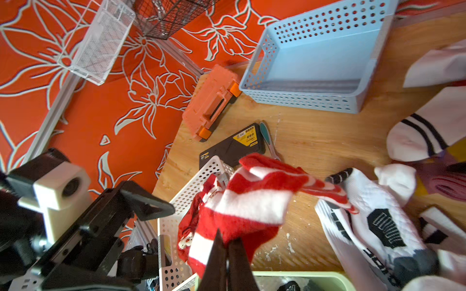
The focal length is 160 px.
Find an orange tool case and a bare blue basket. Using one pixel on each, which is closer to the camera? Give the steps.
Orange tool case: pixel (219, 91), depth ≈ 59.6 cm
Bare blue basket: pixel (321, 47), depth ≈ 43.9 cm
Compare the depths: 43.9 < 59.6
Answer: bare blue basket
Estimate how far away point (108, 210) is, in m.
0.198
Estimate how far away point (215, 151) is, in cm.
54.6
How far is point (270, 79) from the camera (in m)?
0.521
